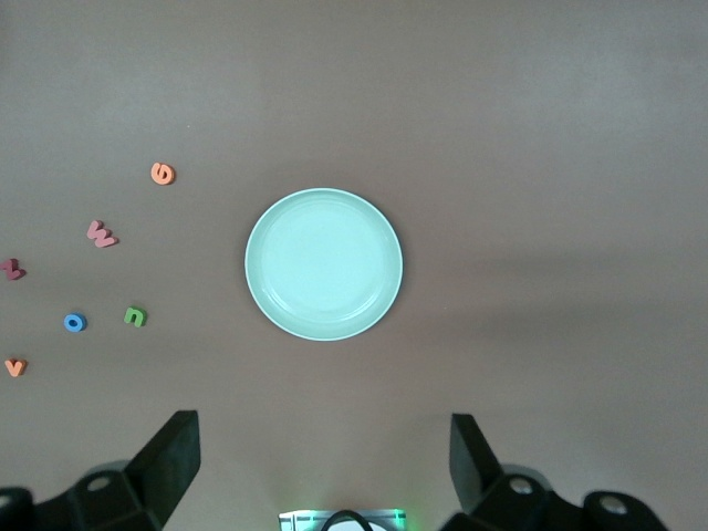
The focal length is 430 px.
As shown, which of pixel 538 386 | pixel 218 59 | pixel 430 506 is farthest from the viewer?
pixel 430 506

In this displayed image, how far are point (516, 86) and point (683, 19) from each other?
0.657ft

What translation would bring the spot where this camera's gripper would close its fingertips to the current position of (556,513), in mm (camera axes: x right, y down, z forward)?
(58, -1, -64)

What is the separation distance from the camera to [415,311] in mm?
578

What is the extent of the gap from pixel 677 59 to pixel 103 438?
91.2 cm

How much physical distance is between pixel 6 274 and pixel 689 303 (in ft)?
3.01

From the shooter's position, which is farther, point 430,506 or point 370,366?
point 430,506

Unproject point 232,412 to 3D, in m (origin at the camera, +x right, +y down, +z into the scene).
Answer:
(-0.178, 0.208, 0.614)

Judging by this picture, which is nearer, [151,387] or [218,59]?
[218,59]

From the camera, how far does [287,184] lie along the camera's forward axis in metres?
0.54

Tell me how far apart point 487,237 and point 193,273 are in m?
0.39

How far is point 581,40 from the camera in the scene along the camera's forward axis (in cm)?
49.8

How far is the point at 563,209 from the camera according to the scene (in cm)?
54.4

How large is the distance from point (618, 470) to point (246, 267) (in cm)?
61.4

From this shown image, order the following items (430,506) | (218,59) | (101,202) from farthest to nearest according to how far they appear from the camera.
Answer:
1. (430,506)
2. (101,202)
3. (218,59)

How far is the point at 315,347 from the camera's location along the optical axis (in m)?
0.59

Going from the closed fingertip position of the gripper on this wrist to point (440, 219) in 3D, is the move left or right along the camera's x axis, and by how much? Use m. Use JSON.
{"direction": "right", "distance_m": 0.118}

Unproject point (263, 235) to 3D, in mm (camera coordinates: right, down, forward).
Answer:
(-118, -41, 542)

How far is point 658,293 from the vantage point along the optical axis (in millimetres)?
569

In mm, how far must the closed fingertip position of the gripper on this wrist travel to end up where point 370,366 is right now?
441

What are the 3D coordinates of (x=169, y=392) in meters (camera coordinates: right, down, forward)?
(-0.267, 0.178, 0.607)

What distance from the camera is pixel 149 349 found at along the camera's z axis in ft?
1.94

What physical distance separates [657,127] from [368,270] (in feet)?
1.30

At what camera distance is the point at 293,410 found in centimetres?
61.3

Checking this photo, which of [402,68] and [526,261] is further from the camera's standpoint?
[526,261]

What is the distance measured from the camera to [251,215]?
0.55 meters

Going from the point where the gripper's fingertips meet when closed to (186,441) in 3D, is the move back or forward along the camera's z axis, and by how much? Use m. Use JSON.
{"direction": "back", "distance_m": 0.025}
